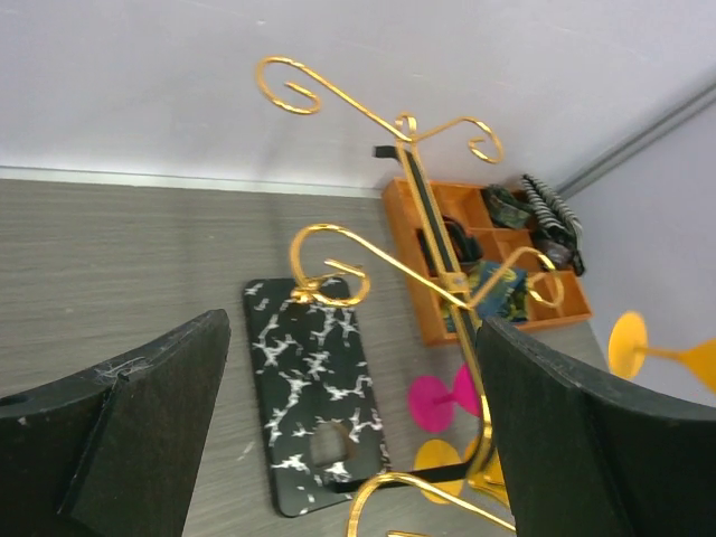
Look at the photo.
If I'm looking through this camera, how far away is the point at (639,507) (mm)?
roughly 67 mm

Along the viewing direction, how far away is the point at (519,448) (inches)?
roughly 4.3 in

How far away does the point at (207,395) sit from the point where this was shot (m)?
roughly 0.129 m

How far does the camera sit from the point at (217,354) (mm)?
roughly 139 mm

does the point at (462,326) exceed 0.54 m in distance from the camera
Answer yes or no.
no

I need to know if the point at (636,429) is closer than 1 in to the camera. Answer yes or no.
no

